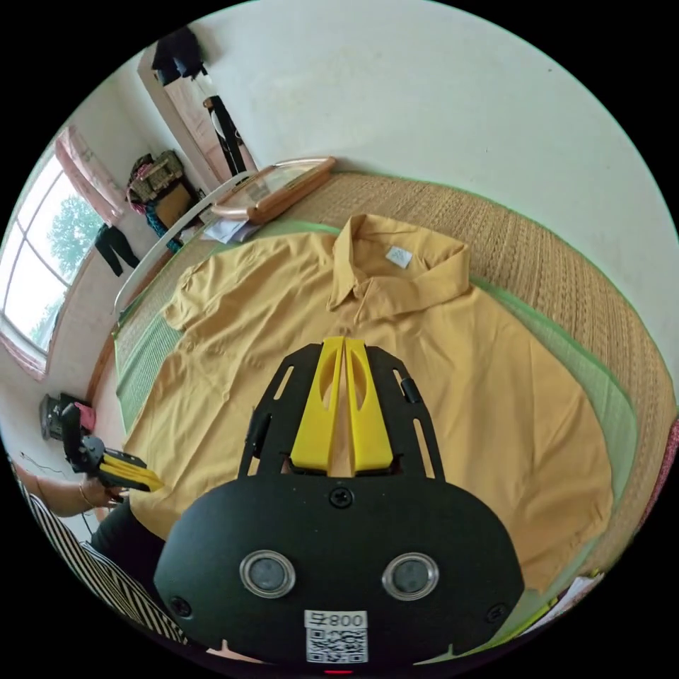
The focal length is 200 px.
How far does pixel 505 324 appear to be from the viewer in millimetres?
218

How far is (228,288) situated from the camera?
0.369 metres

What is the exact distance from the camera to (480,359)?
214mm

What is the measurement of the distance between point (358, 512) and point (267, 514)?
0.024 m

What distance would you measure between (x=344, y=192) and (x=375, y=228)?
0.879ft

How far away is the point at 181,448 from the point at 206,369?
157mm

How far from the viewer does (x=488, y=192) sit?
32.4 cm

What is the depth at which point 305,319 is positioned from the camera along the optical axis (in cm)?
30.7

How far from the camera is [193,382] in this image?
1.007 ft

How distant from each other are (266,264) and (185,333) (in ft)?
0.732

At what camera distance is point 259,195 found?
1.733ft

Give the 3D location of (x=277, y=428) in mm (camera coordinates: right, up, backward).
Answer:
(-24, -31, -67)

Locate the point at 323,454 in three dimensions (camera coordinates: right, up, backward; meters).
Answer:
(-0.007, -0.037, -0.060)

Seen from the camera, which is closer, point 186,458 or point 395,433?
point 395,433

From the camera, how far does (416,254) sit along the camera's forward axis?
281mm

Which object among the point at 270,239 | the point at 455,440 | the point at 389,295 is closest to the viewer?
the point at 455,440

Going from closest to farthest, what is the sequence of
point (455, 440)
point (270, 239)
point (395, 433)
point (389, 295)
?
point (395, 433), point (455, 440), point (389, 295), point (270, 239)

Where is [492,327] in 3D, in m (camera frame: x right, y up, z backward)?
(0.201, 0.021, -0.222)

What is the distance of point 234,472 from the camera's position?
0.743 feet

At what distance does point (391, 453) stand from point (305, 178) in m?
0.643

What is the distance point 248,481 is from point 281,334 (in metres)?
0.273

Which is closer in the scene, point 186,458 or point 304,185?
point 186,458

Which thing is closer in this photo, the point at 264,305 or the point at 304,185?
the point at 264,305
